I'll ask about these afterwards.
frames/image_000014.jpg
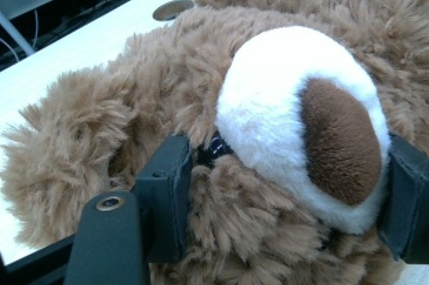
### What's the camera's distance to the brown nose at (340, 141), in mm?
85 mm

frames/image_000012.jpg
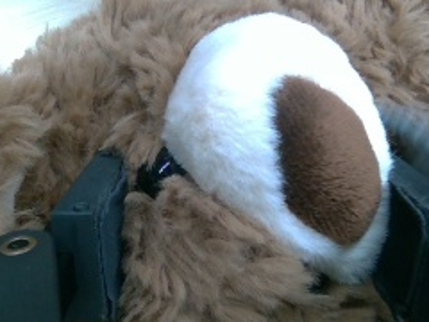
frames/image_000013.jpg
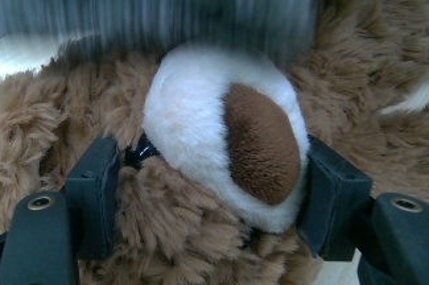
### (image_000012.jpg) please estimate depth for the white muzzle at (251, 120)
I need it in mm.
83 mm

